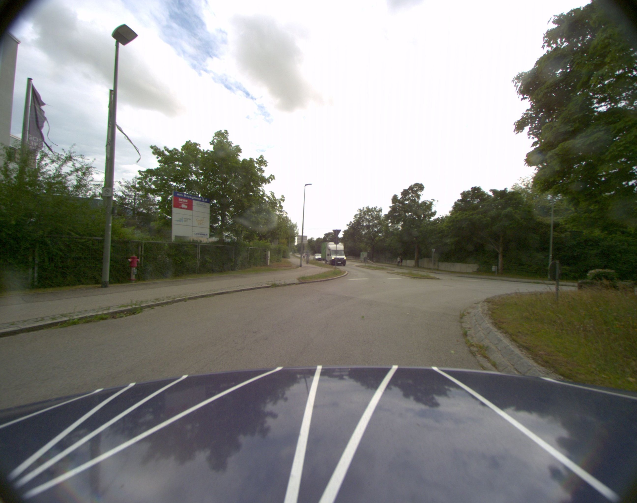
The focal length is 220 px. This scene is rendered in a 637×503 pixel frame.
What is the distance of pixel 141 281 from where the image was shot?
9.47 m

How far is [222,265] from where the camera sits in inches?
558

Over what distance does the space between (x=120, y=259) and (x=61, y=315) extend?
4.48 metres

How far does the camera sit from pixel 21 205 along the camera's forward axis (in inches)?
260

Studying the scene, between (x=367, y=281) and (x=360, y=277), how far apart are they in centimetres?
277

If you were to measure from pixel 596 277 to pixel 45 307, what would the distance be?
17.4 metres

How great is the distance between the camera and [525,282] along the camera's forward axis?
1820 cm

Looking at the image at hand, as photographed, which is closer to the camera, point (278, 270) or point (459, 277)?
point (278, 270)

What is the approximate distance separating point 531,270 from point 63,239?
32707mm

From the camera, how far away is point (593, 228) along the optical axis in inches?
309

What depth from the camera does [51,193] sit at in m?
6.96

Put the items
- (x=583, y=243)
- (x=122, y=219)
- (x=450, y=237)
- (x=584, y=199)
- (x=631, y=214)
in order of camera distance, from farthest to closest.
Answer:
(x=450, y=237)
(x=583, y=243)
(x=122, y=219)
(x=631, y=214)
(x=584, y=199)

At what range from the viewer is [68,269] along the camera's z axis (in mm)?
7427

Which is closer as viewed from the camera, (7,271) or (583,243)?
(7,271)

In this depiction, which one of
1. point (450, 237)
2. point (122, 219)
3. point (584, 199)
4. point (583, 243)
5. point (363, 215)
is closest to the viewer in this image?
point (584, 199)

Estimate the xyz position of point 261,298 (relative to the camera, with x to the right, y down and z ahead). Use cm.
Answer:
(-209, 160, 809)

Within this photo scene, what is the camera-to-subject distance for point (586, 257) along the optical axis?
1940 cm

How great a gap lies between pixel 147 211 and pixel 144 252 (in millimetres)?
31945

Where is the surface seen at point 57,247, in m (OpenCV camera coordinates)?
(-8.37, -0.21, 7.13)

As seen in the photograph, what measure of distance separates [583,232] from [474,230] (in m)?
16.6

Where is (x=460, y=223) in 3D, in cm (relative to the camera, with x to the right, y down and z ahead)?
(1498, -327, 2382)

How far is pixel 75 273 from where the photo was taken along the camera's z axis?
7.59m

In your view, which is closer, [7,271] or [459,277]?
[7,271]
